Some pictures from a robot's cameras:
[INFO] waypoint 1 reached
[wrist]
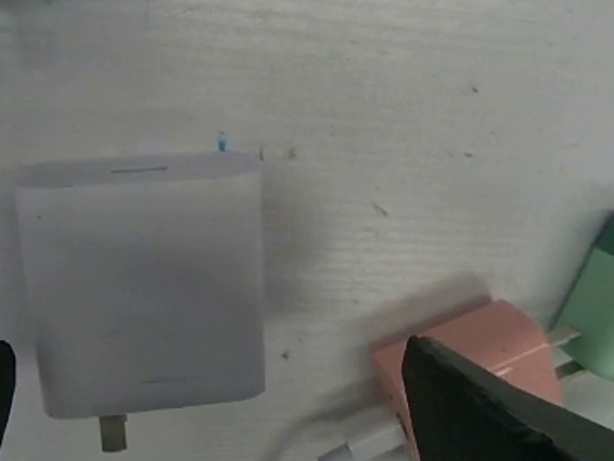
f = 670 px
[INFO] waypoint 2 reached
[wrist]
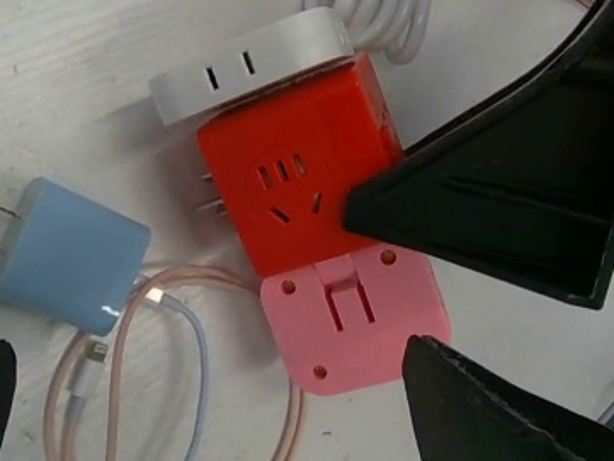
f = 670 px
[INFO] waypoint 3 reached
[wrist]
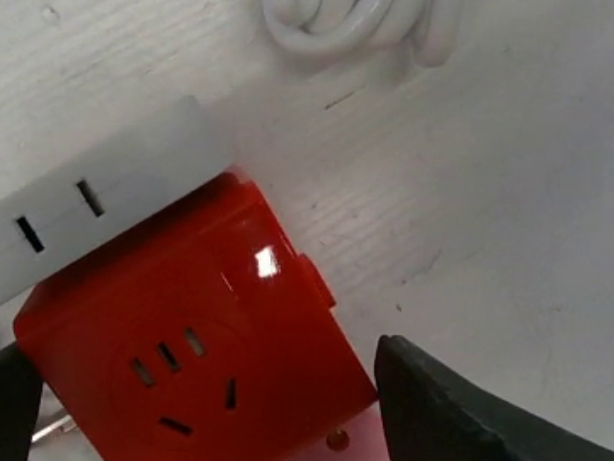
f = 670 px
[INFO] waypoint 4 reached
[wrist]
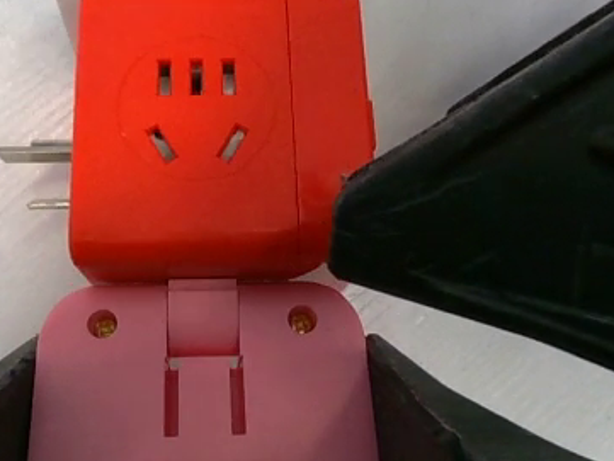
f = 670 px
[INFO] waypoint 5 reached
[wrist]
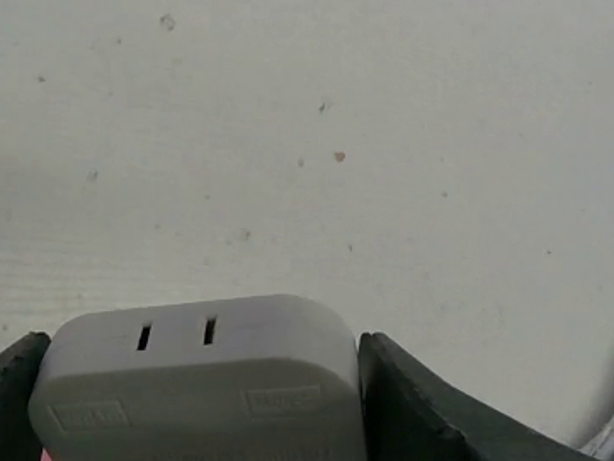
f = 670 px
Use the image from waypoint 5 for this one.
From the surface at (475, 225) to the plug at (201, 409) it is 11.5 inches.
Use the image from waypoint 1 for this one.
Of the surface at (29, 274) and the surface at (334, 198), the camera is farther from the surface at (334, 198).
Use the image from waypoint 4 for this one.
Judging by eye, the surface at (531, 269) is 3.1 inches from the camera.
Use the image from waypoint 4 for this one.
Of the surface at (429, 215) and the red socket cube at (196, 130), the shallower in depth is the surface at (429, 215).
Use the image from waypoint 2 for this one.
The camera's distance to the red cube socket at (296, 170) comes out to 8.6 inches.
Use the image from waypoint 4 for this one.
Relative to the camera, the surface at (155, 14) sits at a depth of 5.2 inches.
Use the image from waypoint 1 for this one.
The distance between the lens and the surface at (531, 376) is 7.1 inches.
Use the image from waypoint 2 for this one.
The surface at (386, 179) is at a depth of 8.2 inches.
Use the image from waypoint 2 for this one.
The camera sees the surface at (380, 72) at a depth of 12.7 inches.
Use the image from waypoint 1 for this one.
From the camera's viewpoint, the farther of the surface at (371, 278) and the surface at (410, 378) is the surface at (371, 278).
